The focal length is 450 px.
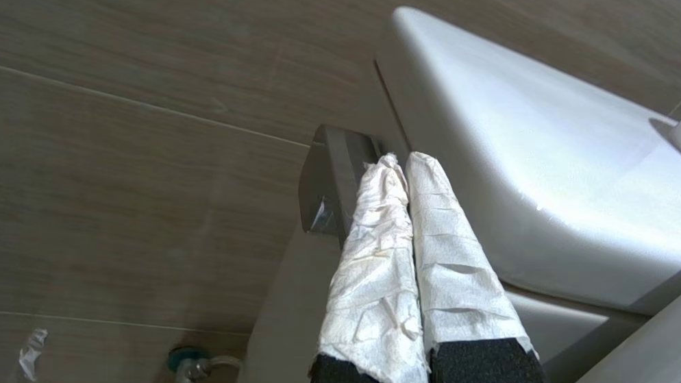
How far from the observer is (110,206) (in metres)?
0.43

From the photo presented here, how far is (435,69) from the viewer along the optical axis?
0.17 metres

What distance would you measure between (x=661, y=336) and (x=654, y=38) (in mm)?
377

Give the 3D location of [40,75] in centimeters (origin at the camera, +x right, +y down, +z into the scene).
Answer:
(-22.3, -8.7, 34.2)

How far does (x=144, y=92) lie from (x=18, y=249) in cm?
22.8

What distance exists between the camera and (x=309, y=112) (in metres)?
0.39

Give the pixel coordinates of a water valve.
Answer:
(186,380)

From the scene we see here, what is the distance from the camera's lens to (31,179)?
15.71 inches

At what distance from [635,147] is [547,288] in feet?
0.38

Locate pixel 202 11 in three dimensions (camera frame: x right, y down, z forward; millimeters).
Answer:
(-99, -130, 327)

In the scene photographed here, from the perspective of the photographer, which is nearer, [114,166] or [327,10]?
[327,10]

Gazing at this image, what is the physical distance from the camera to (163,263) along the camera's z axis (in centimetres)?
48.7

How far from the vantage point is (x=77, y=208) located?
427 millimetres

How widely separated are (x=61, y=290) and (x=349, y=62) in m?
0.40

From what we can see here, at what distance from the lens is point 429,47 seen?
0.630 ft

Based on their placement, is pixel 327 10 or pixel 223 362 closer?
pixel 327 10

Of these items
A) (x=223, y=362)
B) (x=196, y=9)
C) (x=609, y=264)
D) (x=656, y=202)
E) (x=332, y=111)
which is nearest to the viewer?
(x=609, y=264)

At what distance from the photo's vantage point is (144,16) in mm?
325
